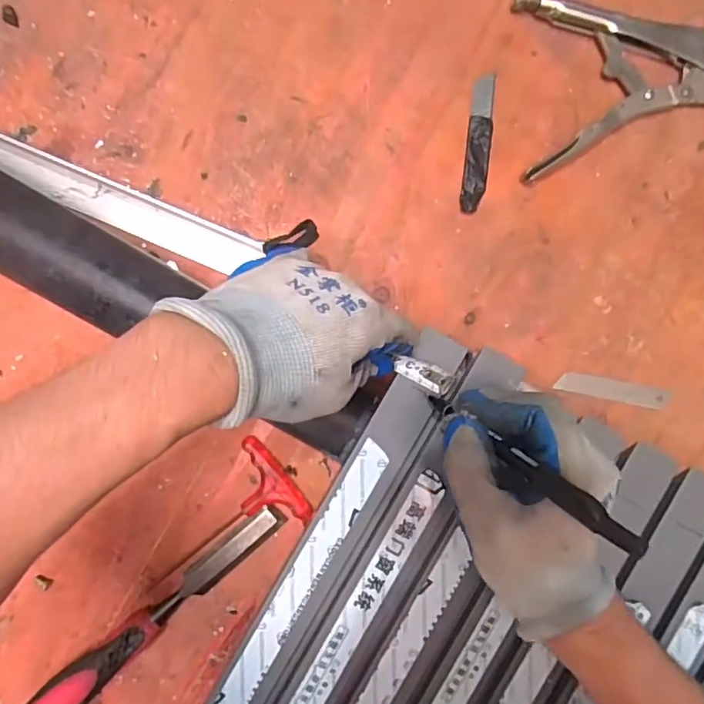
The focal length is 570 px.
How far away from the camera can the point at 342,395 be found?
0.317 m

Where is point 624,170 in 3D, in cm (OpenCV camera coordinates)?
(22.5, -15.0, 46.9)

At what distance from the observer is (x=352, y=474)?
1.246ft

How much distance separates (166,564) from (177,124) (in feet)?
1.168

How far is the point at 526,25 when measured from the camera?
0.459 m

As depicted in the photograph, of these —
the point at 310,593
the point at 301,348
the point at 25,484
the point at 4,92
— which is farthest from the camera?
the point at 4,92

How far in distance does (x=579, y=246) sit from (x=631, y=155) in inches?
3.37

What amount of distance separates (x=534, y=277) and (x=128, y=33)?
38.3 cm

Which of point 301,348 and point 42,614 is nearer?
point 301,348

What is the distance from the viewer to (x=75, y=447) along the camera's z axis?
0.236 metres

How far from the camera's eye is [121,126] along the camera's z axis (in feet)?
1.498

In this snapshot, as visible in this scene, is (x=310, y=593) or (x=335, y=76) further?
(x=335, y=76)

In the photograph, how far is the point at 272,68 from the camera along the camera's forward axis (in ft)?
1.508

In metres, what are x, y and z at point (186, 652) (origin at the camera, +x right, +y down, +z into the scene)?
(-0.136, 0.247, 0.466)

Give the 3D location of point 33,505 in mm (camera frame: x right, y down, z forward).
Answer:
(-126, 61, 225)

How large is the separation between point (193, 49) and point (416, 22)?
181mm

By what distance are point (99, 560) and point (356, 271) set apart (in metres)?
0.313

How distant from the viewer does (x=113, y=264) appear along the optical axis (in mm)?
390

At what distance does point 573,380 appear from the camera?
1.555 ft

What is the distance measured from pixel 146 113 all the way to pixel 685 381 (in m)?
0.497

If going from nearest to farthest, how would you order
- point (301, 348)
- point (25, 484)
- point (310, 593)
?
point (25, 484) → point (301, 348) → point (310, 593)

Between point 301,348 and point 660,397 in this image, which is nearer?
point 301,348

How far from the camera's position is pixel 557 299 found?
1.550ft
